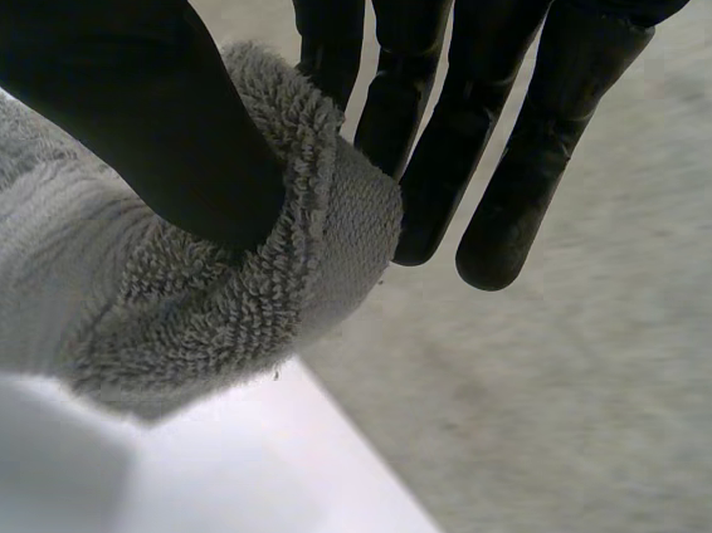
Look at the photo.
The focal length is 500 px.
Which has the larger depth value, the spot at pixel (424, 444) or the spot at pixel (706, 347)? the spot at pixel (424, 444)
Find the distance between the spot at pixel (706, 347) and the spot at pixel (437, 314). 0.294 m
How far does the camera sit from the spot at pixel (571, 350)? 0.593 m
